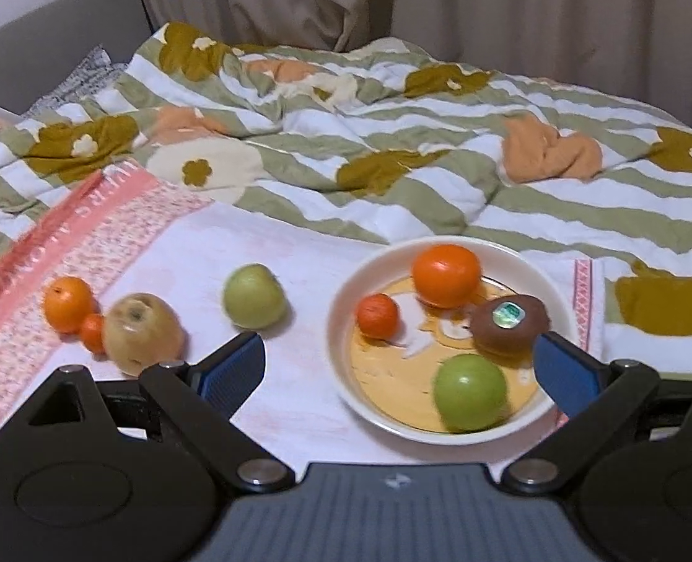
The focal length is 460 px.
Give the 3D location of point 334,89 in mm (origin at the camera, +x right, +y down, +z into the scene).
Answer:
(-37, -495, 1133)

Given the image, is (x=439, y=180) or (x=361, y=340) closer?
(x=361, y=340)

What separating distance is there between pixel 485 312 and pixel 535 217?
19.38 inches

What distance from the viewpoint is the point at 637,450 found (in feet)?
0.18

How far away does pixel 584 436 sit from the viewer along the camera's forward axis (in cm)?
6.5

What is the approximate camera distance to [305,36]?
138.9 cm

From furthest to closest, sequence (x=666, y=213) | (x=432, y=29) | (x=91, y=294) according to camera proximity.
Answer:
(x=432, y=29)
(x=666, y=213)
(x=91, y=294)

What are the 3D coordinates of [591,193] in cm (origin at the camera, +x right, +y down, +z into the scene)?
(45.9, -15.7, 76.8)

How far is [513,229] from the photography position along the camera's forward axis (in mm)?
747

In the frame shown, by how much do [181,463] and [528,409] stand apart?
292 millimetres

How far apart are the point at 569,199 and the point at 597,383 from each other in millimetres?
787

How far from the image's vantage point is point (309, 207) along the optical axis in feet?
2.75

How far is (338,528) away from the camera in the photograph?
5.0cm

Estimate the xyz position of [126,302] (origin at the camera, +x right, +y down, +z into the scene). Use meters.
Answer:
(-0.187, 0.022, 0.362)

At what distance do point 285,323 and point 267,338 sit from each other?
22 millimetres

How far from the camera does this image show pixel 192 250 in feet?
1.61

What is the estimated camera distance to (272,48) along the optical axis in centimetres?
142.2

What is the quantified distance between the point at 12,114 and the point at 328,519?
1.51 meters

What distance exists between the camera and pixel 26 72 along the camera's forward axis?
1.15m

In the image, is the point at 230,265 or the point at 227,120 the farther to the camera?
the point at 227,120

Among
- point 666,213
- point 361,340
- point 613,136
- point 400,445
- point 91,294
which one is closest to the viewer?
point 400,445

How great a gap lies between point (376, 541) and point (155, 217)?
564mm

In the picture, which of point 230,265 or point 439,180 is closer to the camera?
point 230,265
